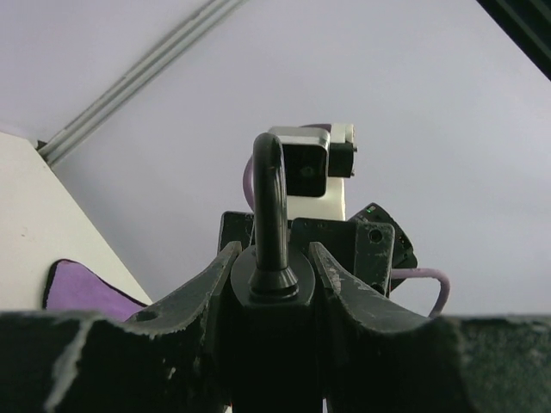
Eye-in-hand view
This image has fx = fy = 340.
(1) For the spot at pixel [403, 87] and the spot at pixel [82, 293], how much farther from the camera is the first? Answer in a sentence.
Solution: The extra depth of the spot at pixel [403, 87] over the spot at pixel [82, 293] is 204 millimetres.
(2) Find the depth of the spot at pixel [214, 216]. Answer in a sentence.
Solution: Measured from the camera, the spot at pixel [214, 216] is 731 millimetres away.
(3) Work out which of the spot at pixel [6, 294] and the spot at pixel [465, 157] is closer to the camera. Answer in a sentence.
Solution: Out of the spot at pixel [6, 294] and the spot at pixel [465, 157], closest to the camera is the spot at pixel [6, 294].
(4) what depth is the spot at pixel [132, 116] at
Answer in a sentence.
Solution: The distance from the camera to the spot at pixel [132, 116] is 750 millimetres.
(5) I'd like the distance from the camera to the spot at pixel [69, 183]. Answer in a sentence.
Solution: The distance from the camera to the spot at pixel [69, 183] is 753 millimetres.
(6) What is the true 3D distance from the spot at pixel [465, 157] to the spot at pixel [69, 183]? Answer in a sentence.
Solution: Taking depth into account, the spot at pixel [465, 157] and the spot at pixel [69, 183] are 860 millimetres apart.
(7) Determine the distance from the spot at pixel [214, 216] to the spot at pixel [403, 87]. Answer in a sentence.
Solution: The estimated distance from the spot at pixel [403, 87] to the spot at pixel [214, 216] is 485 millimetres.
